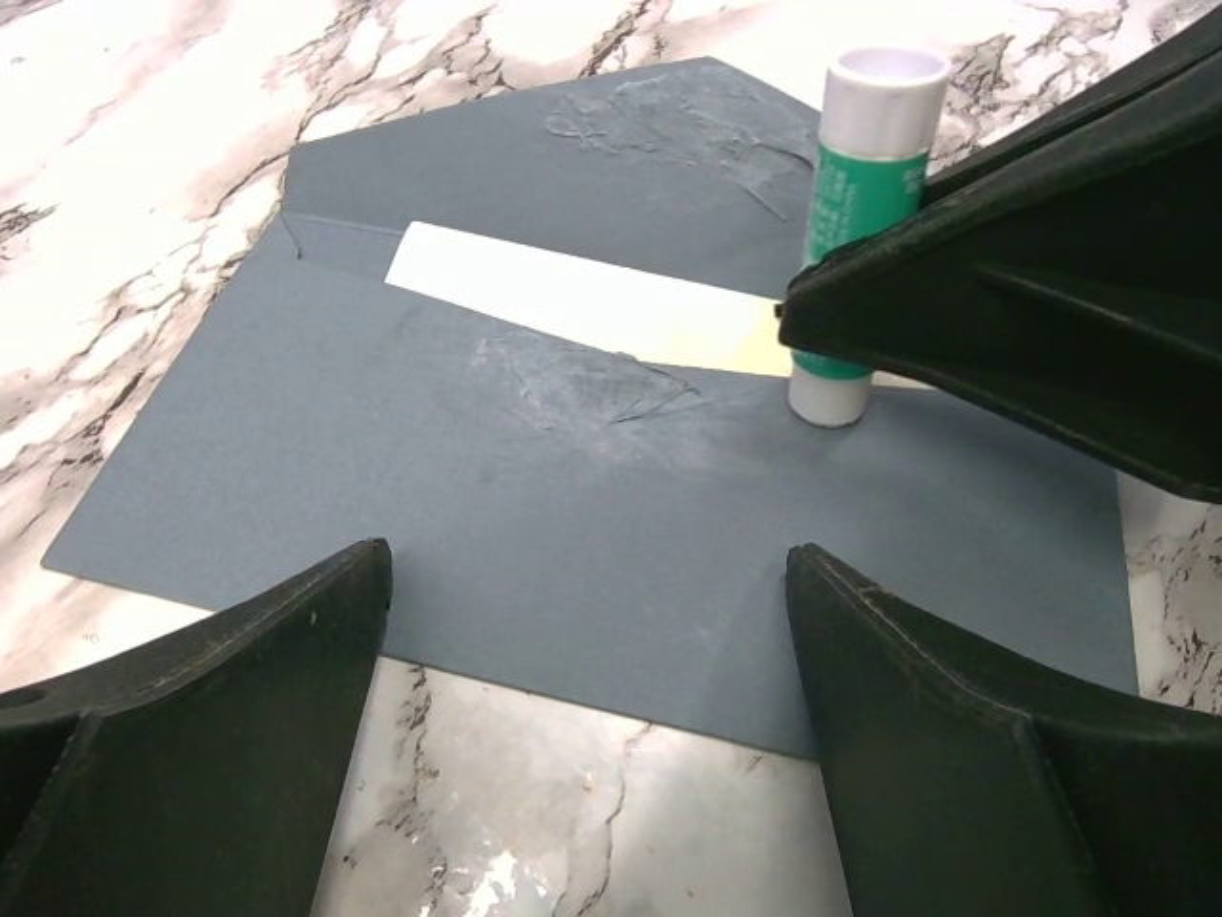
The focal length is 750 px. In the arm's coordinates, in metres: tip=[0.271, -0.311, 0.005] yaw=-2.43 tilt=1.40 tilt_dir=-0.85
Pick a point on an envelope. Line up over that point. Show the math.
Envelope: at (592, 501)
Spot straight below the gripper: (585, 571)
Error right in the picture ~ 0.002 m
Error up in the picture ~ 0.016 m
Picture right, in the arm's axes = (cos(yaw), sin(yaw)) = (cos(-2.43), sin(-2.43)) = (-0.757, -0.653)
Picture up, in the arm's axes = (-sin(yaw), cos(yaw)) = (0.653, -0.757)
Move = error right * picture right + error up * picture up = 0.002 * (-0.757, -0.653) + 0.016 * (0.653, -0.757) = (0.009, -0.013) m
Goal = tip + move = (0.271, -0.311) + (0.009, -0.013) = (0.280, -0.324) m
Distance to move = sqrt(0.009**2 + (-0.013)**2) = 0.016 m
Lined up before the move (within 0.02 m)? 0.016 < 0.02, so yes
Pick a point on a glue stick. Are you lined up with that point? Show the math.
Glue stick: at (884, 94)
Spot straight below the gripper: (585, 571)
Error right in the picture ~ 0.049 m
Error up in the picture ~ 0.050 m
Picture right, in the arm's axes = (cos(yaw), sin(yaw)) = (cos(-2.43), sin(-2.43)) = (-0.757, -0.653)
Picture up, in the arm's axes = (-sin(yaw), cos(yaw)) = (0.653, -0.757)
Move = error right * picture right + error up * picture up = 0.049 * (-0.757, -0.653) + 0.050 * (0.653, -0.757) = (-0.004, -0.070) m
Goal = tip + move = (0.271, -0.311) + (-0.004, -0.070) = (0.267, -0.381) m
Distance to move = sqrt((-0.004)**2 + (-0.070)**2) = 0.070 m
Lined up (within 0.02 m)? 0.070 >= 0.02, so no
